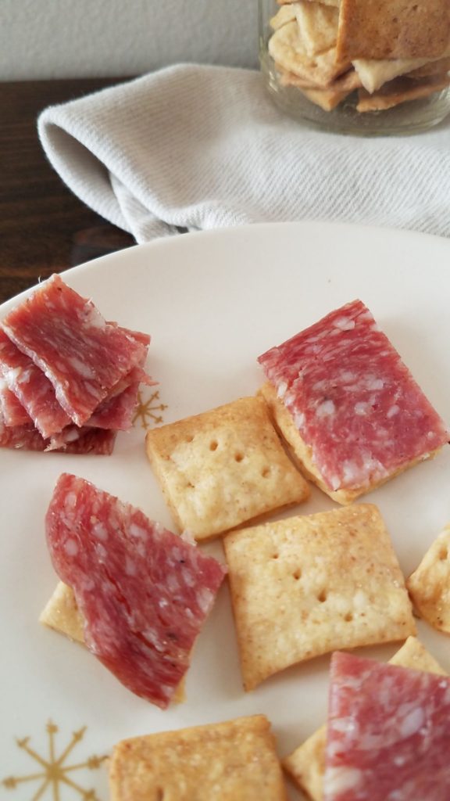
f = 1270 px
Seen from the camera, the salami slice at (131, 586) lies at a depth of 9.9 in.
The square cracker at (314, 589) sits 10.0 in from the camera.
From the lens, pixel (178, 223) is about 12.9 in away.
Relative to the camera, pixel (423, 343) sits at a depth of 11.8 in.
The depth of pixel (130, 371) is 11.2 in.
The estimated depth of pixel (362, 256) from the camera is 12.3 in.
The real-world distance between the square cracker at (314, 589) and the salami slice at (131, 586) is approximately 1.4 in.
